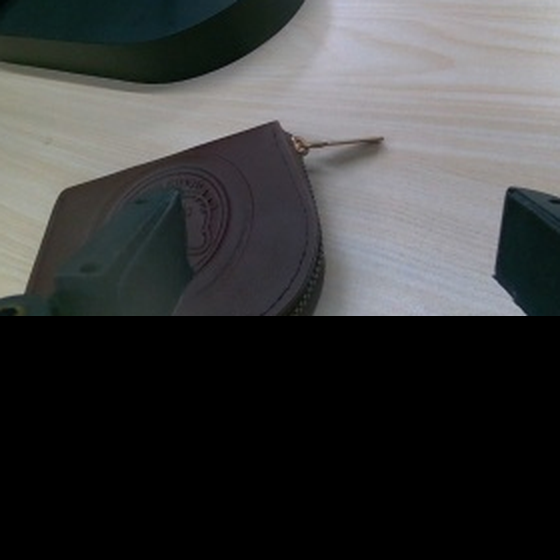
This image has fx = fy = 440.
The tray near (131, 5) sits 32cm from the camera.
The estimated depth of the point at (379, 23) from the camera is 23cm.
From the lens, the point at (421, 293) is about 14cm away.
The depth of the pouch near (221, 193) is 16cm.
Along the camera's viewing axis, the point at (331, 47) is 23cm out.
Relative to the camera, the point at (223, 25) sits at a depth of 23cm.
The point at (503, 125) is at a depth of 17cm.
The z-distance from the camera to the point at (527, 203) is 8cm.
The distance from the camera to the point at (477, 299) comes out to 13cm.
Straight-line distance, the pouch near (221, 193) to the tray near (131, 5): 22cm.
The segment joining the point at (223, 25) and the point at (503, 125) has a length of 14cm.
